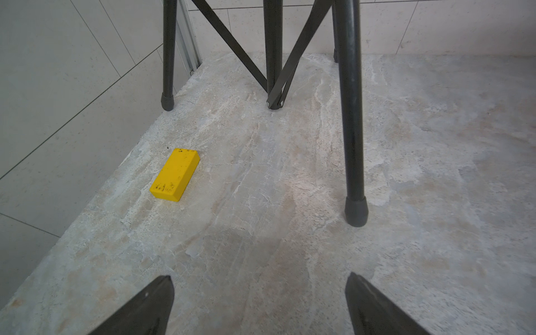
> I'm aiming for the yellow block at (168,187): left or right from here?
left
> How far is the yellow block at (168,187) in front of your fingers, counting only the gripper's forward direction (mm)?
109
